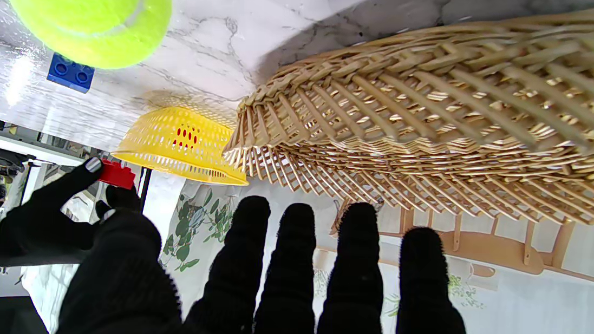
**Question:** The spot at <343, 178> or the spot at <484, 162>, which one's closer? Answer in JSON.
**Answer:** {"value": "spot at <484, 162>"}

**Question:** Is the spot at <14, 25> less than 13 centimetres out from the lens? Answer in JSON.
**Answer:** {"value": false}

**Question:** At what distance from the camera does the spot at <518, 332> appear? Measure in cm. Answer in JSON.
**Answer:** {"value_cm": 53.9}

**Question:** From where the camera sits, does the spot at <211, 222> lie nearer than the spot at <302, 8>? Answer in JSON.
**Answer:** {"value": false}

**Question:** Checking: how far is the spot at <64, 131> from my camera right now? Measure in cm. Answer in JSON.
**Answer:** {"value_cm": 66.9}

**Question:** How far apart are the spot at <484, 162> and the spot at <518, 332> in real space, point to point? Measure in cm. Answer in JSON.
**Answer:** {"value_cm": 45.8}

